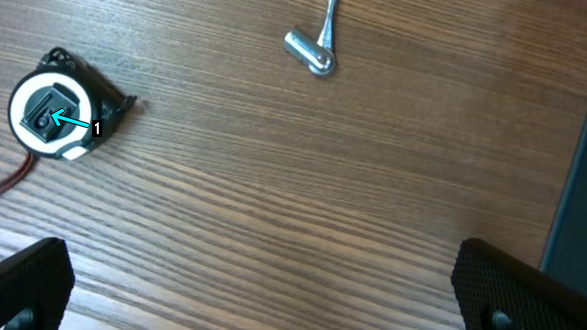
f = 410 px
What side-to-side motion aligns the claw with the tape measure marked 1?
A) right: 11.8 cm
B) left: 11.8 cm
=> B)
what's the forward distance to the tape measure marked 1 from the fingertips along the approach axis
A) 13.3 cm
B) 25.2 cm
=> A)
